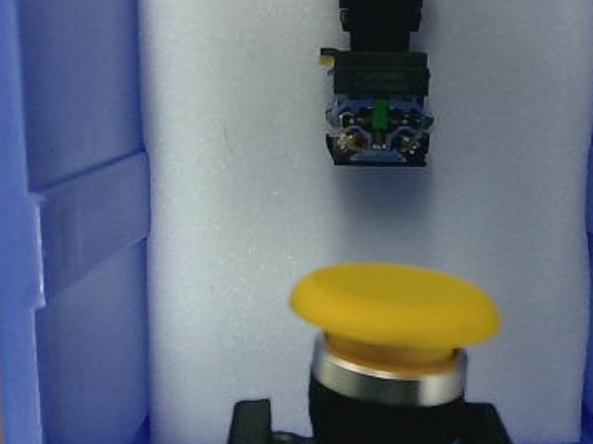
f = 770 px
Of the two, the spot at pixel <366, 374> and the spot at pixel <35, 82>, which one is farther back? the spot at pixel <35, 82>
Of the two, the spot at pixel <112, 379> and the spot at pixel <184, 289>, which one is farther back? the spot at pixel <184, 289>
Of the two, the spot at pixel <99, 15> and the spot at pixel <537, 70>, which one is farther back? the spot at pixel <537, 70>
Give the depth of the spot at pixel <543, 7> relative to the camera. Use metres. 0.282 metres
